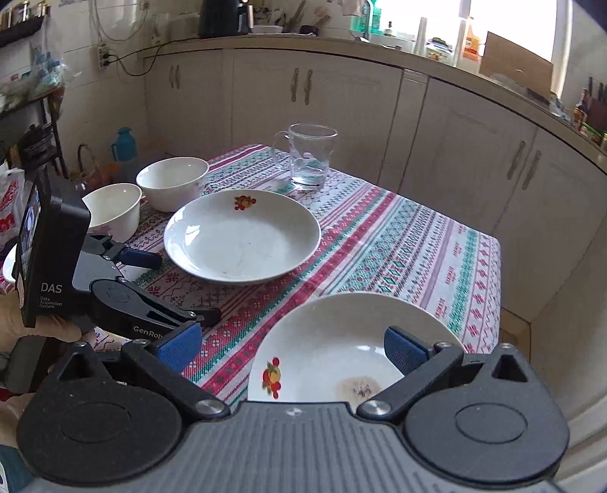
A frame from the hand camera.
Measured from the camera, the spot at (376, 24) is 99 cm away.
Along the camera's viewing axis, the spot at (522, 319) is 86 cm out.
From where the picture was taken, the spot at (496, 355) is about 7 cm away.
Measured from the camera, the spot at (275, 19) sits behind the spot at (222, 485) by 110 cm.
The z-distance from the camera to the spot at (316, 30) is 113 cm.
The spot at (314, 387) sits 21 cm from the camera.
